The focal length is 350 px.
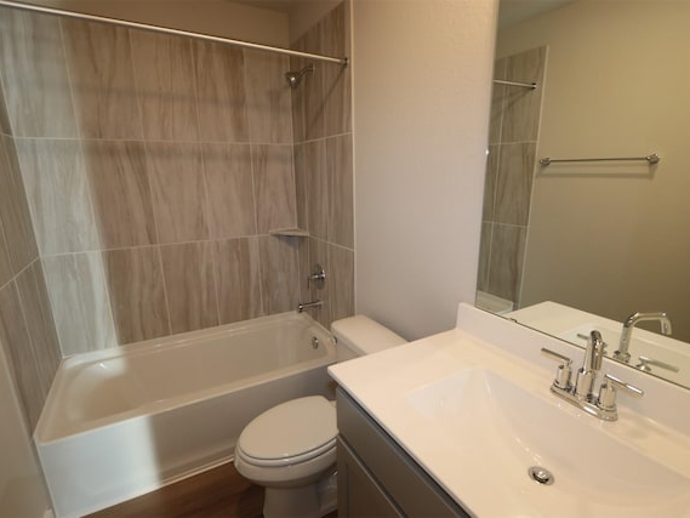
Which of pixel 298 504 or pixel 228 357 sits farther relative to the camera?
pixel 228 357

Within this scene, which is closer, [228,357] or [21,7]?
[21,7]

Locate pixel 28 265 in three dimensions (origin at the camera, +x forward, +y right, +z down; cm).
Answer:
(161, -146, 3)

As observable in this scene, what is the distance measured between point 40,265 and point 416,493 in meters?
2.08

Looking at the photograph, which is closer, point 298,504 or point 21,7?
point 21,7

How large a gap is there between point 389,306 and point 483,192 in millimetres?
685

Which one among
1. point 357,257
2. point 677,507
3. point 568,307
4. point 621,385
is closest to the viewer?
point 677,507

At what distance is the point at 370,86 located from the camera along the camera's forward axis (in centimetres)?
149

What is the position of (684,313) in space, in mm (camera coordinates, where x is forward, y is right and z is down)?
(726, 713, 114)

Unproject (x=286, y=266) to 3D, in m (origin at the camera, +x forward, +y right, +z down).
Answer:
(2.48, -0.41, 0.05)

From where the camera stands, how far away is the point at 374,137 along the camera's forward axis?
151 centimetres

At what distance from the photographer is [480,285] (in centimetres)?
114

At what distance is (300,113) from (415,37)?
1.09 metres

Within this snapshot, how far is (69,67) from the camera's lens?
171 cm

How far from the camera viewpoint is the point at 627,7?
2.46 feet

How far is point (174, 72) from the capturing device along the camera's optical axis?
1.92 meters

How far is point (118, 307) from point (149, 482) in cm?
94

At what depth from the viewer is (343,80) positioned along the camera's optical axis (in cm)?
167

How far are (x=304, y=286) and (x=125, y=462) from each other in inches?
52.9

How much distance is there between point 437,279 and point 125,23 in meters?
1.41

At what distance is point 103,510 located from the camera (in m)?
1.52

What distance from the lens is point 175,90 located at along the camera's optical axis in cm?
194

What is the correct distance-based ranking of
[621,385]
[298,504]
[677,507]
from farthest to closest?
[298,504], [621,385], [677,507]
